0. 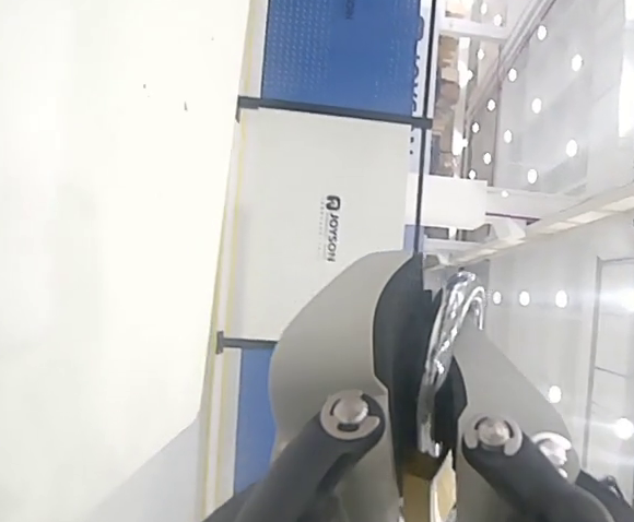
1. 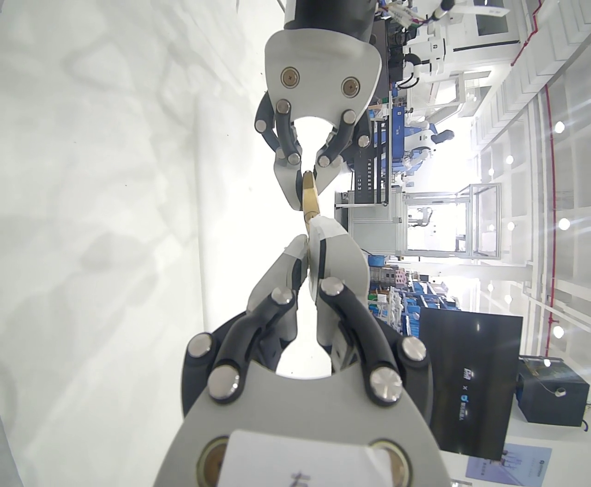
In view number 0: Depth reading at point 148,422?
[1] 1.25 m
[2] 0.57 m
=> [2] 0.57 m
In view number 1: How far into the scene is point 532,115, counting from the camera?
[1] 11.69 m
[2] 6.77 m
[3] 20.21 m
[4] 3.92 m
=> [4] 3.92 m
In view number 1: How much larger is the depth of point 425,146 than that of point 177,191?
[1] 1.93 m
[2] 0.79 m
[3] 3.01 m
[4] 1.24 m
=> [3] 3.01 m
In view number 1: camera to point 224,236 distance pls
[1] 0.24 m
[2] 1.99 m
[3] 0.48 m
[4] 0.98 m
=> [1] 0.24 m
